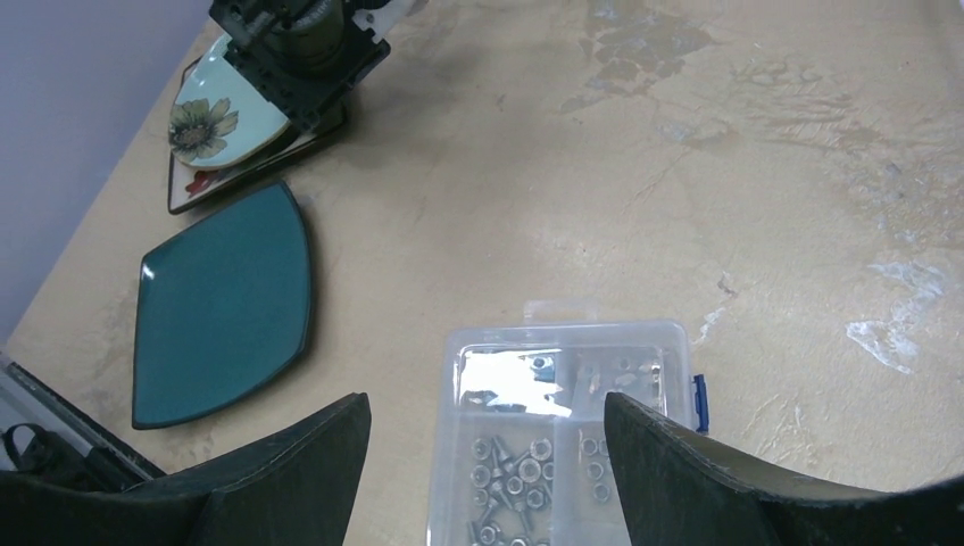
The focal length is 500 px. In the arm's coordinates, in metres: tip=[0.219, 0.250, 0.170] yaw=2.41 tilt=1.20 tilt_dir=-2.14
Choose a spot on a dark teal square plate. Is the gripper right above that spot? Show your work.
Dark teal square plate: pixel (225, 275)
Going straight down, the gripper lands at: (590, 449)
Error right in the image: about -0.291 m
Error up in the image: about 0.151 m
Image right, in the arm's axes = (cos(yaw), sin(yaw)) = (cos(2.41), sin(2.41)) = (-0.744, 0.668)
Image up, in the arm's axes = (-sin(yaw), cos(yaw)) = (-0.668, -0.744)
Move = error right * image right + error up * image up = -0.291 * (-0.744, 0.668) + 0.151 * (-0.668, -0.744) = (0.116, -0.307) m
New position = tip + move = (0.219, 0.250) + (0.116, -0.307) = (0.335, -0.057) m
Length of the move = sqrt(0.116^2 + (-0.307)^2) = 0.328 m
Lined up (within 0.02 m)? 0.328 >= 0.02, so no
